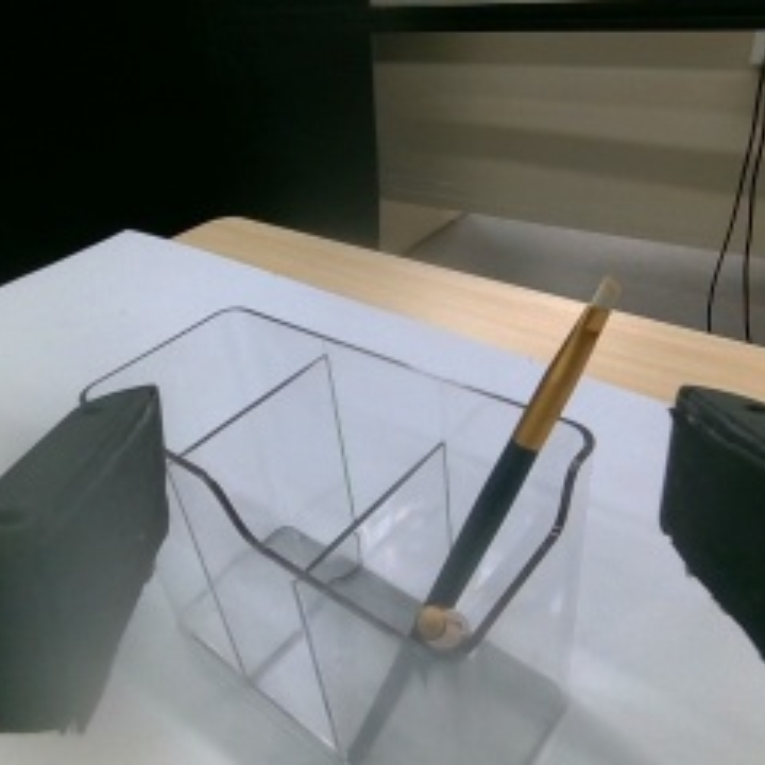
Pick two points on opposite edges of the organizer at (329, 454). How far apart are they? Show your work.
Physical size ≈ 11.0 cm
Edges: (272, 703), (389, 362)
Size in the image = √((389 − 272)² + (703 − 362)²) = 361 px
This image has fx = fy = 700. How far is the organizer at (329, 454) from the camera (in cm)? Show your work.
Distance = focal length × physical size / size in the image = 700 × 11.0 / 361 = 21.3 cm
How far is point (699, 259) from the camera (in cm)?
165.5
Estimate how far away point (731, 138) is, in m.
1.212
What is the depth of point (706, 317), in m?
1.517
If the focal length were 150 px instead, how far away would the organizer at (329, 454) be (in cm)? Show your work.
Distance = focal length × physical size / size in the image = 150 × 11.0 / 361 = 4.6 cm
